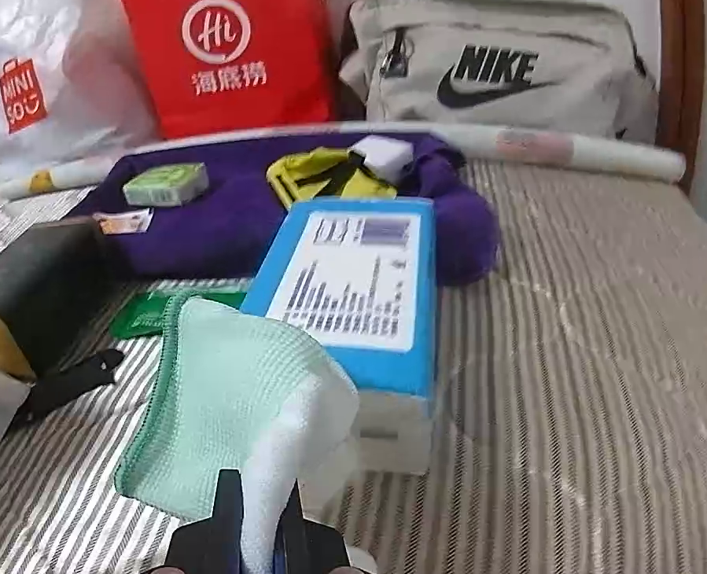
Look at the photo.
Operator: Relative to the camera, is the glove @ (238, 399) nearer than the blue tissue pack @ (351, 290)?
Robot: yes
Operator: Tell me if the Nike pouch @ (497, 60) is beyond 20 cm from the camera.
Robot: yes
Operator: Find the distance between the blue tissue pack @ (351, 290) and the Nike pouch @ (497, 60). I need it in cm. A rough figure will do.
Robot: I'd say 39 cm.
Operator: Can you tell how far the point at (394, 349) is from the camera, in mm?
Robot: 187 mm, roughly.
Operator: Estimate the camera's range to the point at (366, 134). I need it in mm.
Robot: Roughly 477 mm from the viewpoint.
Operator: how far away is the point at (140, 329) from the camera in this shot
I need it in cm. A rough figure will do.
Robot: Roughly 30 cm from the viewpoint.
